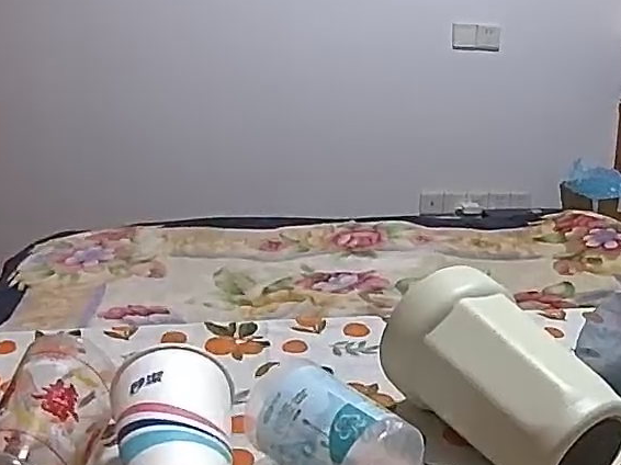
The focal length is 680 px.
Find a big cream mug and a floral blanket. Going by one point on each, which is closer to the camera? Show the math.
Big cream mug: pixel (510, 398), depth ≈ 32.9 cm
Floral blanket: pixel (338, 272), depth ≈ 130.2 cm
Comparison: 32.9 < 130.2
Answer: big cream mug
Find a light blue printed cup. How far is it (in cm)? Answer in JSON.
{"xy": [332, 439], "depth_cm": 31.3}
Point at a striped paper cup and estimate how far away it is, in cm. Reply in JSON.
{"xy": [173, 442], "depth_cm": 29.2}
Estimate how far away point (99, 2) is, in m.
1.836
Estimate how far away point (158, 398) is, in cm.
31.2
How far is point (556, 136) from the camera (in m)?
2.341
